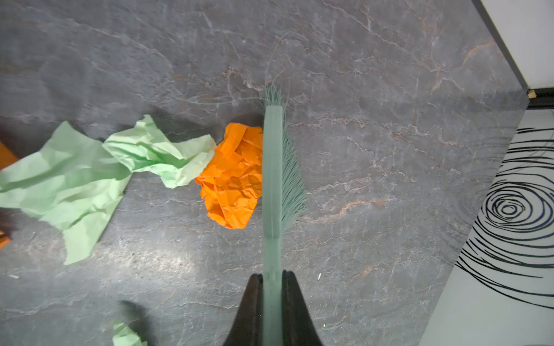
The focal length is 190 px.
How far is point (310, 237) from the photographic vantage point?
230 mm

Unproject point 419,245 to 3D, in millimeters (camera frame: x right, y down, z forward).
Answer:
(251, 115, 325)

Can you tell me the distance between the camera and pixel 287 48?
0.572ft

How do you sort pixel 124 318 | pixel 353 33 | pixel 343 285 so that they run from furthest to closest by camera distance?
pixel 343 285
pixel 353 33
pixel 124 318

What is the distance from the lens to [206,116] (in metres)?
0.161

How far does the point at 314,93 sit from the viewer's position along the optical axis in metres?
0.193

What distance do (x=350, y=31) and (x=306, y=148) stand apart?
0.384 feet

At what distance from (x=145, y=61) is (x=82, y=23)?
3.7cm

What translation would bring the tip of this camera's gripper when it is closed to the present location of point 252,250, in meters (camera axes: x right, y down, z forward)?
(-0.018, 0.026, 0.110)

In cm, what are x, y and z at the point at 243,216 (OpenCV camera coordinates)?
(-2.3, 3.5, 16.4)

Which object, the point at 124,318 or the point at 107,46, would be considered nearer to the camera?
the point at 107,46

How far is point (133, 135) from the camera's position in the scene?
5.41 inches

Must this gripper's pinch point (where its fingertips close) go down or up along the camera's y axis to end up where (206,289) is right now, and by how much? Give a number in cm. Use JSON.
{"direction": "down", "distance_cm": 5.9}

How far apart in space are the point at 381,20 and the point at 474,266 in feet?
1.657

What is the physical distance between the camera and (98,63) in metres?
0.130

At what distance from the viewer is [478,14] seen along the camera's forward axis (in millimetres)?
262

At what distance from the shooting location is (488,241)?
0.403 metres

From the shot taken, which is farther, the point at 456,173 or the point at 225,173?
the point at 456,173

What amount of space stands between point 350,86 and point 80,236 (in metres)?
0.265

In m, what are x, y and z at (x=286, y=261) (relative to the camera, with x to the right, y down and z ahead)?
(0.018, 0.097, 0.224)

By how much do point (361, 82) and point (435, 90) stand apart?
0.132 meters

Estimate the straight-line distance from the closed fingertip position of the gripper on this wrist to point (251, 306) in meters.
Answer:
0.025

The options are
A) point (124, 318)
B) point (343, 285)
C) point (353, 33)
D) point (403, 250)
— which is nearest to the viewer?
point (124, 318)

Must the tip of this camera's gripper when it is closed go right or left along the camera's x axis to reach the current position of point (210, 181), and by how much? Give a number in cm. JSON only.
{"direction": "left", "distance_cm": 4.7}

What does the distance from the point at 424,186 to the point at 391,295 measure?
17.9 cm

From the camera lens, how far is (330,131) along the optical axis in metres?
0.210

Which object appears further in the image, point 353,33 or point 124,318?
point 353,33
